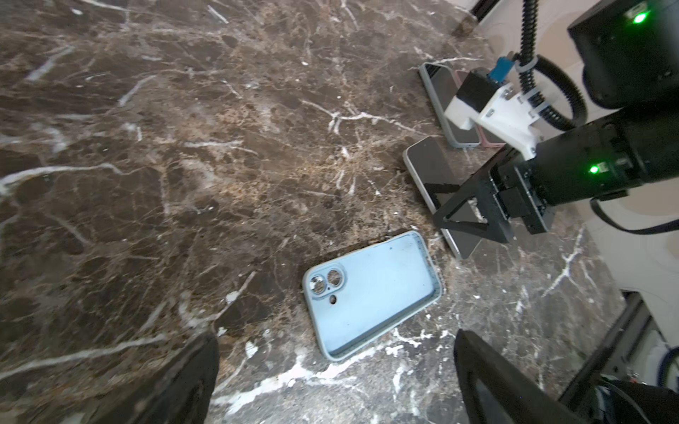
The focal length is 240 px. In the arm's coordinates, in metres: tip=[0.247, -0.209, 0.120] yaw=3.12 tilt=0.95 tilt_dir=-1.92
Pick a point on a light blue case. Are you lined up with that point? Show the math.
Light blue case: at (390, 284)
Spot straight below the gripper: (275, 336)
Gap right in the picture ≈ 0.112 m
Gap up in the picture ≈ 0.042 m
Picture right, in the arm's axes = (cos(yaw), sin(yaw)) = (cos(3.12), sin(3.12)) = (-1.000, 0.022)
Picture up, in the arm's axes = (-sin(yaw), cos(yaw)) = (-0.022, -1.000)
Move = gap right · picture right + gap up · picture up = 0.112 · (-1.000, 0.022) + 0.042 · (-0.022, -1.000) = (-0.113, -0.040) m
New position = tip + move = (0.247, -0.209) + (-0.113, -0.040) = (0.134, -0.249) m
Length of the move = √((-0.113)² + (-0.040)²) = 0.120 m
Lined up (within 0.02 m)? 0.120 ≥ 0.02, so no
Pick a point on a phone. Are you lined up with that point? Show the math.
Phone: at (428, 166)
Spot straight below the gripper: (275, 336)
Gap right in the picture ≈ 0.174 m
Gap up in the picture ≈ 0.183 m
Picture right, in the arm's axes = (cos(yaw), sin(yaw)) = (cos(3.12), sin(3.12)) = (-1.000, 0.022)
Picture up, in the arm's axes = (-sin(yaw), cos(yaw)) = (-0.022, -1.000)
Move = gap right · picture right + gap up · picture up = 0.174 · (-1.000, 0.022) + 0.183 · (-0.022, -1.000) = (-0.178, -0.179) m
New position = tip + move = (0.247, -0.209) + (-0.178, -0.179) = (0.069, -0.388) m
Length of the move = √((-0.178)² + (-0.179)²) = 0.252 m
Lined up (within 0.02 m)? 0.252 ≥ 0.02, so no
